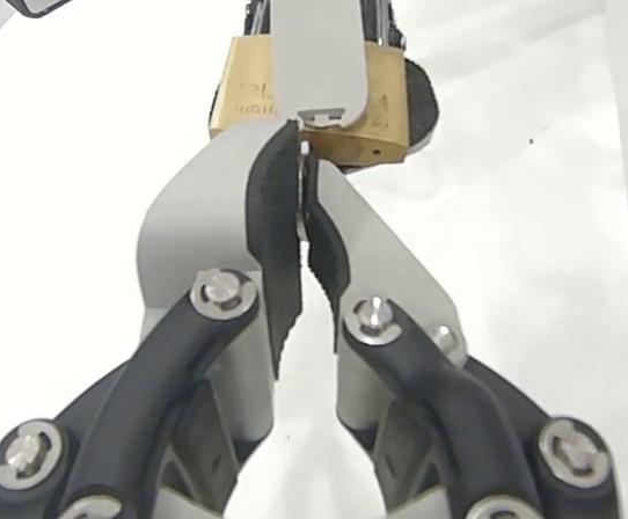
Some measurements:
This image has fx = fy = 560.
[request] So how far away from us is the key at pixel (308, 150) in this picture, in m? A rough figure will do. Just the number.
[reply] 0.12
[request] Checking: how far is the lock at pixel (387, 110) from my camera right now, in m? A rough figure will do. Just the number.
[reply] 0.12
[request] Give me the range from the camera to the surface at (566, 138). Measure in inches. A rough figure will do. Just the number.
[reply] 13
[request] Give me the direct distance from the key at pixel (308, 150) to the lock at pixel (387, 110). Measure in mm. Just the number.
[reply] 20
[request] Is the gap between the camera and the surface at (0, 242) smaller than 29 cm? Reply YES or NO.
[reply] NO
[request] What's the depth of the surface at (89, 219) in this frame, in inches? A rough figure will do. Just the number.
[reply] 15
